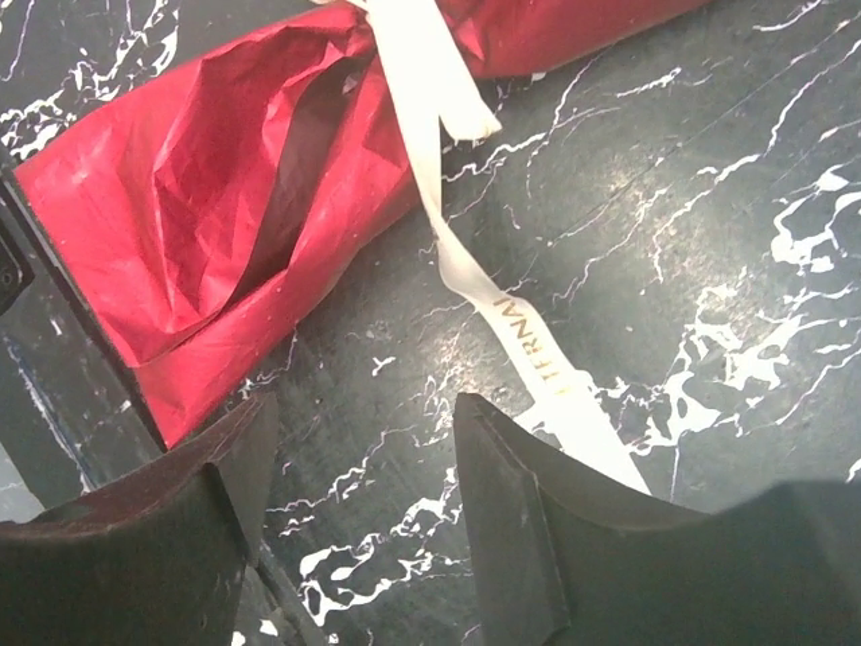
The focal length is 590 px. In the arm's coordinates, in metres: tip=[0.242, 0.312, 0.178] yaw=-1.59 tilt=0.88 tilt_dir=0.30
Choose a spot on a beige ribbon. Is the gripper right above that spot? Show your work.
Beige ribbon: at (432, 86)
Spot straight below the gripper: (466, 346)
Offset right in the picture: about 0.003 m
Offset up in the picture: about 0.105 m
Picture right, in the arm's axes = (cos(yaw), sin(yaw)) = (cos(-1.59), sin(-1.59)) = (-0.019, -1.000)
Picture up, in the arm's axes = (-sin(yaw), cos(yaw)) = (1.000, -0.019)
Move = offset right * picture right + offset up * picture up = 0.003 * (-0.019, -1.000) + 0.105 * (1.000, -0.019) = (0.105, -0.005) m
Target = tip + move = (0.242, 0.312) + (0.105, -0.005) = (0.347, 0.307) m
Distance to move = sqrt(0.105^2 + (-0.005)^2) = 0.105 m
Lined up (within 0.02 m)? 0.105 >= 0.02, so no
